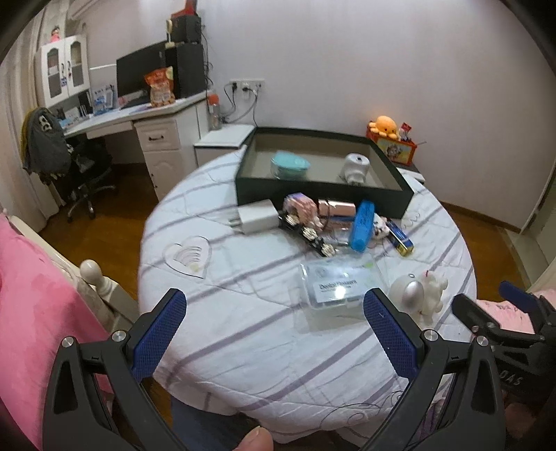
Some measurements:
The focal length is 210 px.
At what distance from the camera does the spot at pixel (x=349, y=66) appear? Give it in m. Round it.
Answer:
1.01 m
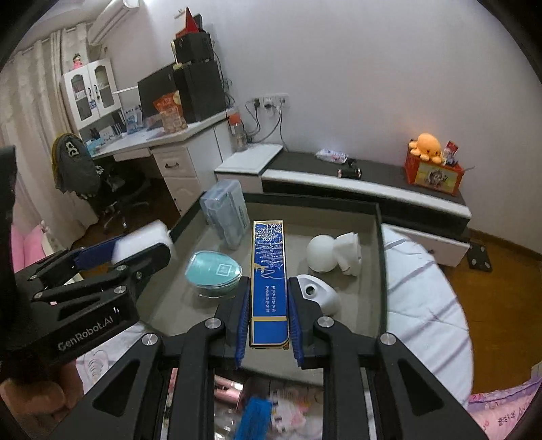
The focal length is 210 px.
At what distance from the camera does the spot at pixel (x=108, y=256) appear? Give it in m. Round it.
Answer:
0.15 m
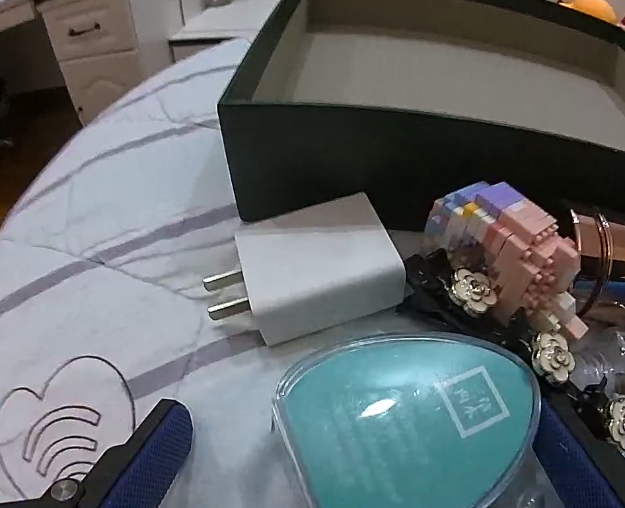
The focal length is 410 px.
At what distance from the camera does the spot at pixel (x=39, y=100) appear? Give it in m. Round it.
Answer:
1.69 m
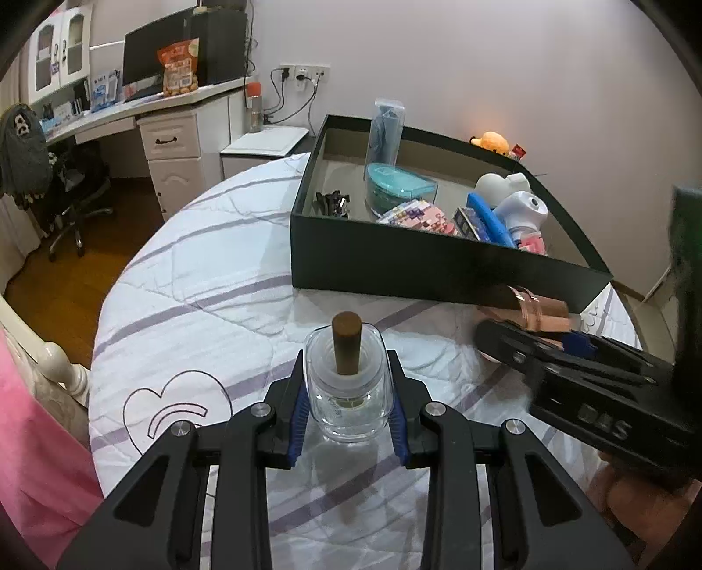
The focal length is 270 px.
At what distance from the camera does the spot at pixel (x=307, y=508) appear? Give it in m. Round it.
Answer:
0.09 m
